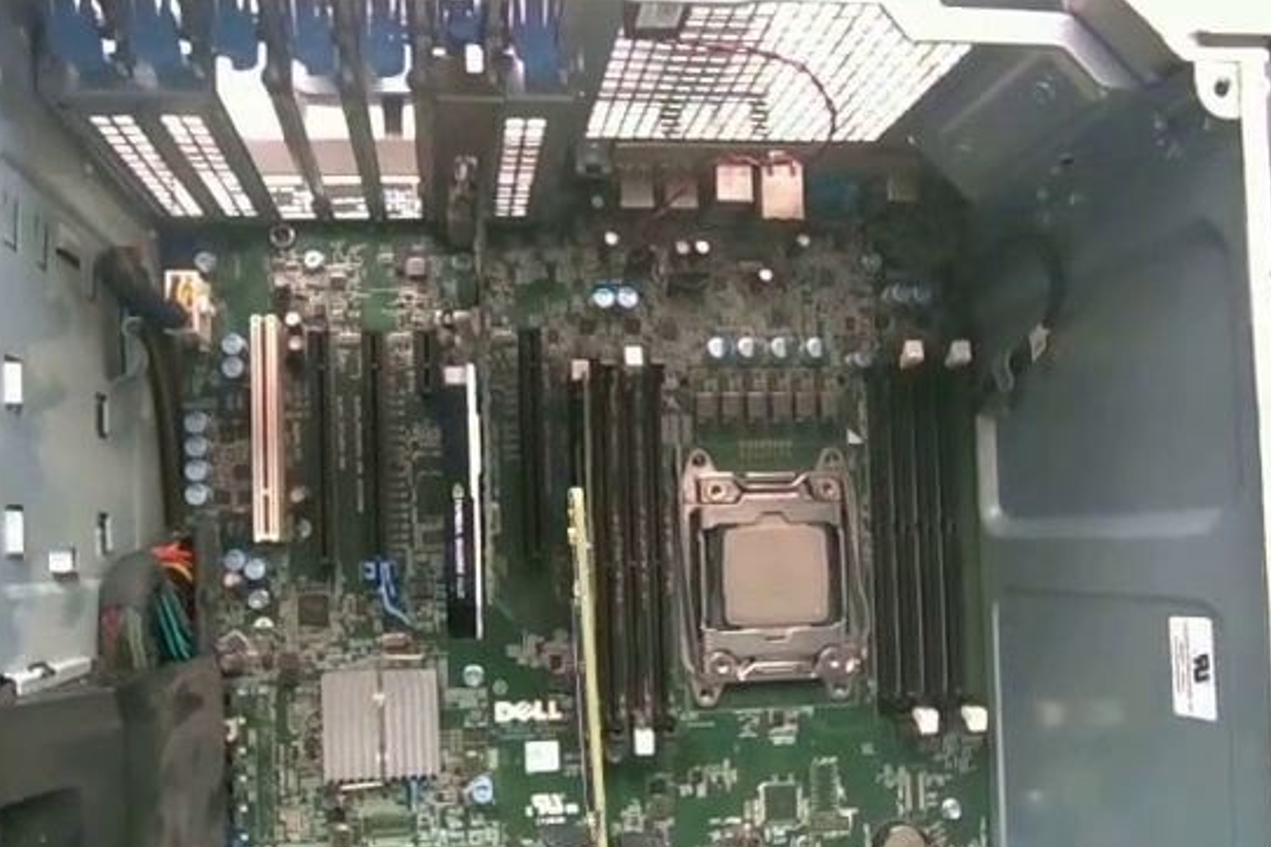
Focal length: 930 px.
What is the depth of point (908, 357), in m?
0.369
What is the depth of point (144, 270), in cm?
30.8
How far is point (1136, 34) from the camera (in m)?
0.247
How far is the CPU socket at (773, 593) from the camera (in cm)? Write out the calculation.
Physical size ≈ 8.3 cm
Opposite edges: (766, 473), (779, 679)
Size in the image = √((779 - 766)² + (679 - 473)²) = 206 px
Distance from the camera = focal length × physical size / size in the image = 930 × 8.3 / 206 = 37.5 cm
